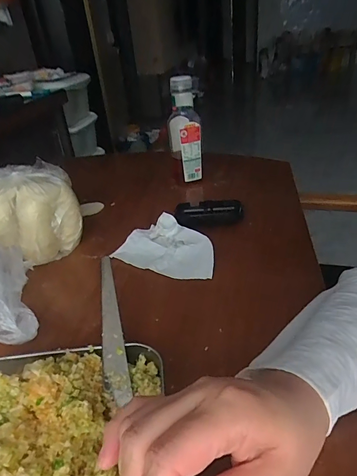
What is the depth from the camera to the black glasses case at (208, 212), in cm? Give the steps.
Edge pixels: (174, 216), (243, 209)
Actual size across the line of sight ≈ 11.6 cm
Size in pixels = sqrt((243 - 174)^2 + (216 - 209)^2) = 69 px
Focal length ≈ 350 px
Depth = focal length * actual size / size in pixels = 350 * 11.6 / 69 = 58.8 cm
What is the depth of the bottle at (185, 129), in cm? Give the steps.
Edge pixels: (181, 75), (187, 182)
Actual size across the line of sight ≈ 21.2 cm
Size in pixels = sqrt((187 - 181)^2 + (182 - 75)^2) = 107 px
Depth = focal length * actual size / size in pixels = 350 * 21.2 / 107 = 69.3 cm
